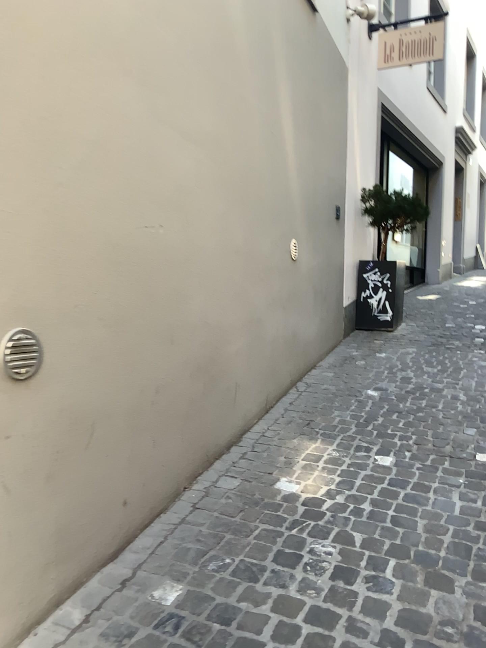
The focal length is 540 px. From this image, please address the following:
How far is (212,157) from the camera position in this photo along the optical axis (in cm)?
266

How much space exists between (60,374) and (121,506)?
0.63 m

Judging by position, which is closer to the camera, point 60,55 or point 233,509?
point 60,55

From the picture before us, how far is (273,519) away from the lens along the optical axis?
2.21 metres

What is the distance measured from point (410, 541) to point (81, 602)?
1.18 m

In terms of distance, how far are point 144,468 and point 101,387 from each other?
47 cm

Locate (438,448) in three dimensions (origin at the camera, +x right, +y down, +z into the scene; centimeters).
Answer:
(100, 65, 279)

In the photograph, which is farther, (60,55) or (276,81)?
(276,81)

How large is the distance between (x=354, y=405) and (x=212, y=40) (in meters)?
2.28

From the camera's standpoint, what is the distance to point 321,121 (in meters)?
4.64

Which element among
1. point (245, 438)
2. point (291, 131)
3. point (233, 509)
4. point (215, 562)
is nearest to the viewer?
point (215, 562)

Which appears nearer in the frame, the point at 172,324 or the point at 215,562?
the point at 215,562

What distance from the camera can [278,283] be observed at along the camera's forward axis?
3627 mm

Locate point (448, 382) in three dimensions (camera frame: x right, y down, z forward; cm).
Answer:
(146, 43, 385)

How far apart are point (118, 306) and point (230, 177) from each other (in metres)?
1.19

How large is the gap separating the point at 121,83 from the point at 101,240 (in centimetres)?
58

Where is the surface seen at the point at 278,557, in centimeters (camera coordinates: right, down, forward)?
(12, 85, 196)

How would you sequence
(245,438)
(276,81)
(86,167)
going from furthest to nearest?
(276,81) > (245,438) > (86,167)

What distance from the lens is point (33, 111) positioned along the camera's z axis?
156 centimetres

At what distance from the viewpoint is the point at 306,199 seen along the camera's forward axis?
426 cm

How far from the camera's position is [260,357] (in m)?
3.38

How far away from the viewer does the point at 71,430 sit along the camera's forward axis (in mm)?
1766

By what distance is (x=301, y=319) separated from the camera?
412cm
